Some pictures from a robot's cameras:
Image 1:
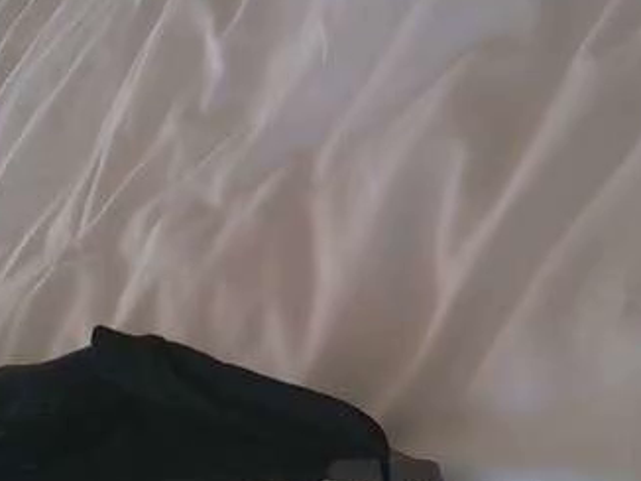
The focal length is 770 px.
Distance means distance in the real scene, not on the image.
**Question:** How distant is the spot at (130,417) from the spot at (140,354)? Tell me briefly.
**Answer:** They're about 0.026 m apart.

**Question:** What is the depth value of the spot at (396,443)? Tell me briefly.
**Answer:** Roughly 0.226 m.

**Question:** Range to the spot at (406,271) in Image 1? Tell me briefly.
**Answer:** 0.267 m from the camera.

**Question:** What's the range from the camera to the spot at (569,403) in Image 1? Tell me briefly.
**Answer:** Its depth is about 0.199 m.

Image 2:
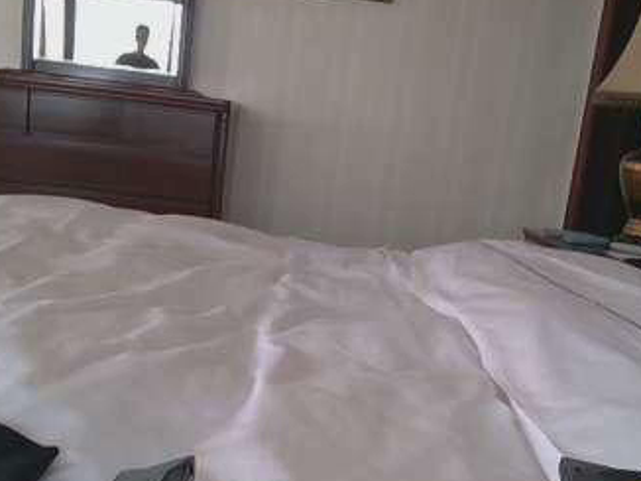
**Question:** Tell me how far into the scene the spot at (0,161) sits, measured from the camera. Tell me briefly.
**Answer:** Looks like 2.987 m.

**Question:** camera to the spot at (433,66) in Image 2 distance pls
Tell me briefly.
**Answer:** 3.482 m or so.

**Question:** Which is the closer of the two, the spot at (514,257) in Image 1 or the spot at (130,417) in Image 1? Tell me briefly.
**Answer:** It's the spot at (514,257) in Image 1.

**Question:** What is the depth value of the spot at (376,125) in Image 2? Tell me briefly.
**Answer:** It's 3.509 m away.

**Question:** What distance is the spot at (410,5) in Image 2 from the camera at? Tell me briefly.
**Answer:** Somewhere near 3.440 m.

